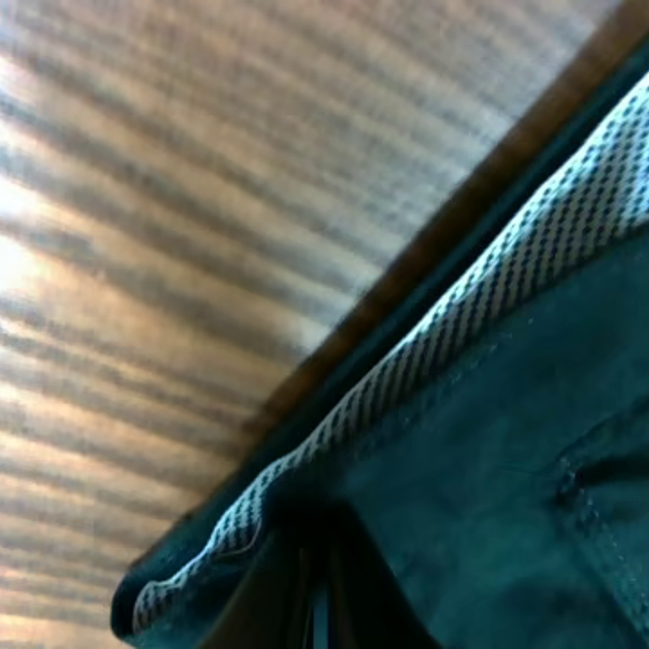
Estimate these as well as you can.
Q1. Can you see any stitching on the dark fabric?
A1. Yes, there is stitching on the fabric.

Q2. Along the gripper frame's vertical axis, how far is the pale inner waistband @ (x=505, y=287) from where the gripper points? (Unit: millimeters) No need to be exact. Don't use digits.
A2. Forty-two millimetres up.

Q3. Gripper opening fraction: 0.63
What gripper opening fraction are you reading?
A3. It reads 0.63.

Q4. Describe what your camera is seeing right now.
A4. A dark green-blue piece of fabric, which looks like a garment, lies on a brown surface with wood grain. A pale, dark-patterned strip runs diagonally along its edge, and stitching shows on the cloth at the right. Bright light reflects off the surface at the left, and a dark shape is at the bottom of the view.

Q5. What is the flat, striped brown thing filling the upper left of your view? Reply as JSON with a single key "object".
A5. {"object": "wood-grain surface"}

